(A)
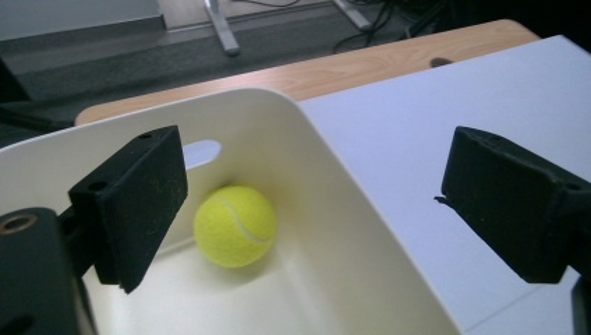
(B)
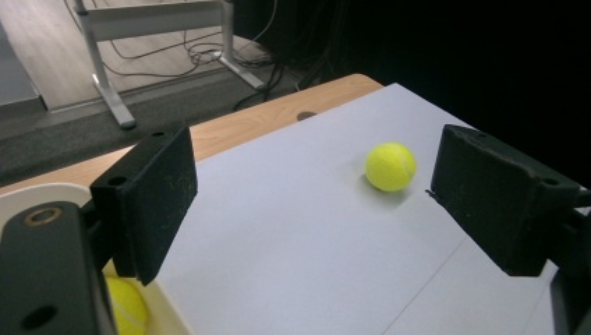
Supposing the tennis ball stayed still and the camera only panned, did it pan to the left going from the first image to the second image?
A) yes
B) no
A
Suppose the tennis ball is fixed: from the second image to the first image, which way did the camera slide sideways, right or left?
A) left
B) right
B
